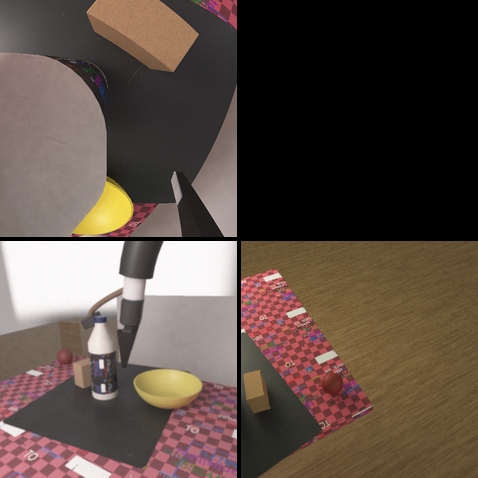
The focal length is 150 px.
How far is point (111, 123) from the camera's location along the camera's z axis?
0.613ft

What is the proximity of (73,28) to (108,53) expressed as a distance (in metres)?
0.052

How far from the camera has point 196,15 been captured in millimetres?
143

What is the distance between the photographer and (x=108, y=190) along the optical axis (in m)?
0.220

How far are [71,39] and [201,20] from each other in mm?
167

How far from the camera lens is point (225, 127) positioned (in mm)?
512

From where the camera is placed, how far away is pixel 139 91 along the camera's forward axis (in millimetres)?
175

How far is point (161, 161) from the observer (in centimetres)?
21.4

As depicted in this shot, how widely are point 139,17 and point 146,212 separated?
31.9 cm

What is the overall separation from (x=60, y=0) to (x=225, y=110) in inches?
10.83

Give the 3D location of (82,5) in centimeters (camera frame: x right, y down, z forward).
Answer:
(-4.2, -12.9, 13.4)

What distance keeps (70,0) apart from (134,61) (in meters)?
0.108

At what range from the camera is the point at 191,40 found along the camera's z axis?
3.76 inches

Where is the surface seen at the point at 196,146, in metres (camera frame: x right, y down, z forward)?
(0.123, 0.044, 0.210)

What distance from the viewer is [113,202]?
0.219 m

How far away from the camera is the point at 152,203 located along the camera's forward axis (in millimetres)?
250

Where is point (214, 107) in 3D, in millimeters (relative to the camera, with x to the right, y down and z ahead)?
(142, -16, 190)
